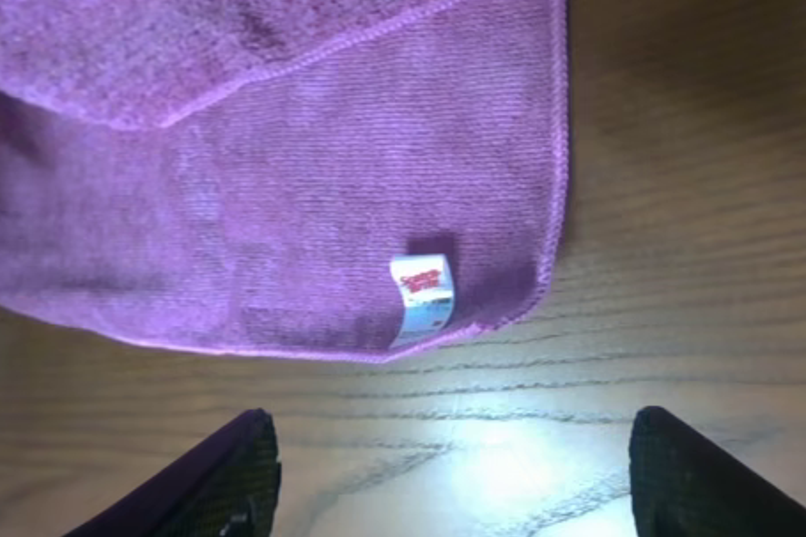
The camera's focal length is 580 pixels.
how much further forward from the jaw tips to the cloth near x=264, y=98
a: 0.259 metres
b: 0.157 metres
b
In the picture from the camera on the wrist, what's the up/down difference between the cloth and the gripper's direction line?
a: 0.029 metres up
b: 0.029 metres down
a
What is the distance that the fingertips are from the white tag?
a: 0.121 metres
b: 0.259 metres
c: 0.177 metres
a
Is the cloth on the gripper's right or left side?
a: right
b: left
b
